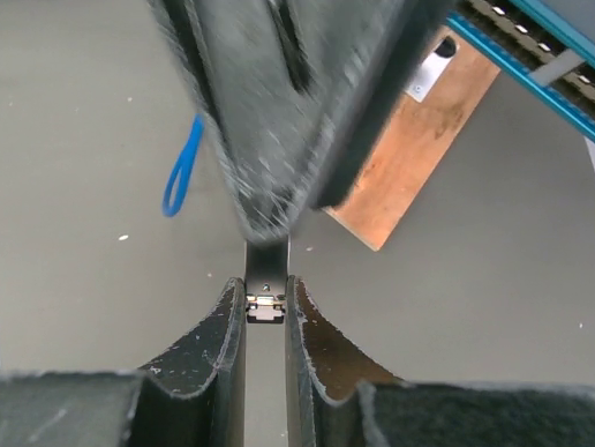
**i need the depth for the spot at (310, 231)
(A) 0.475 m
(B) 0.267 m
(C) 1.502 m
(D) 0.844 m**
A

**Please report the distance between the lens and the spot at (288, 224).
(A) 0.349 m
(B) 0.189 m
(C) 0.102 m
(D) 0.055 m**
C

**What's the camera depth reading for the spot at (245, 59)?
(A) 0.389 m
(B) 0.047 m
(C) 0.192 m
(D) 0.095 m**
D

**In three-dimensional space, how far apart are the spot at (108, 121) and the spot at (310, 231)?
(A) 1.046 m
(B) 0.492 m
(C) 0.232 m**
C

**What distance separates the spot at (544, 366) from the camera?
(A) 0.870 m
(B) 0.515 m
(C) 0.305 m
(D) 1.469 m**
B

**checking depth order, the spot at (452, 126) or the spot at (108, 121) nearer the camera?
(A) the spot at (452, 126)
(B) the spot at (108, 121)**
B

